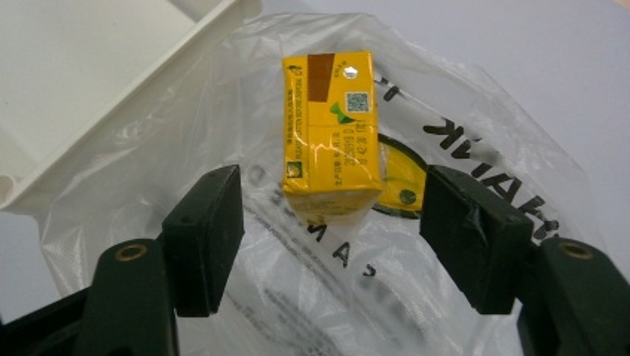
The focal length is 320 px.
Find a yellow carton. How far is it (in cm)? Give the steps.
Location: (332, 134)
Opposite edges: (284, 142), (378, 135)
Size in the image = sqrt((378 - 284)^2 + (142 - 135)^2) = 94 px
Real size ≈ 3.9 cm
Depth = focal length * real size / size in the image = 320 * 3.9 / 94 = 13.3 cm
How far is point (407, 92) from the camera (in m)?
0.229
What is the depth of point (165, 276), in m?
0.060
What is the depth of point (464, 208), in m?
0.081
